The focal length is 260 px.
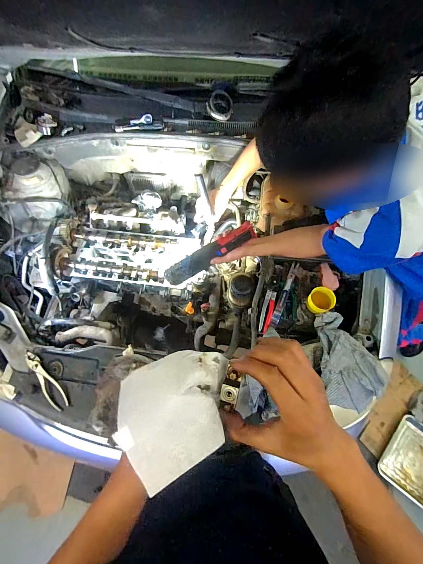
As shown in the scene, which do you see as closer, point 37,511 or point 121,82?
point 121,82

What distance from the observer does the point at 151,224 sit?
970mm

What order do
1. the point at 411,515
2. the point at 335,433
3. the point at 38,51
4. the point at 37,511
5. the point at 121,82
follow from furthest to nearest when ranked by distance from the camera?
1. the point at 37,511
2. the point at 411,515
3. the point at 121,82
4. the point at 38,51
5. the point at 335,433

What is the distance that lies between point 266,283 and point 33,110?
1.012 meters

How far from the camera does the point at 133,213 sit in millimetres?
1044

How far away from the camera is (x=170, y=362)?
0.281m

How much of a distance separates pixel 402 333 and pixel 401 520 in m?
0.898

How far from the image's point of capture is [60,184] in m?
1.003

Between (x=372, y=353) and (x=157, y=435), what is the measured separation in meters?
0.669

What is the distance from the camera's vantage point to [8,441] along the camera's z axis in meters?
1.316

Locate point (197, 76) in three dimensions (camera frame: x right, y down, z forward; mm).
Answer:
(-50, -739, 928)

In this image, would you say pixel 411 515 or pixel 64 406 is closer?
pixel 64 406

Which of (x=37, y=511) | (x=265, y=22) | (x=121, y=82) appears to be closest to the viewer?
(x=265, y=22)

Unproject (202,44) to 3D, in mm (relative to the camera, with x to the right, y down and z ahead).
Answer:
(-24, -642, 698)

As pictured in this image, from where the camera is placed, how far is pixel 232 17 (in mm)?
643

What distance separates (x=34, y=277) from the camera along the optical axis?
1.033 m

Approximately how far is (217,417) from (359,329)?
0.654 m

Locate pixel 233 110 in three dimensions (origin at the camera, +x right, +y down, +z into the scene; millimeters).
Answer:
(73, -575, 865)

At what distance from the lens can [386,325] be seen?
708 mm

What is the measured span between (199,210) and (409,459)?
5.084 feet

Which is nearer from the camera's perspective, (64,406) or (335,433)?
(335,433)

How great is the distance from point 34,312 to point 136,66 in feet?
3.308

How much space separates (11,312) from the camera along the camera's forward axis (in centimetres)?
83.1
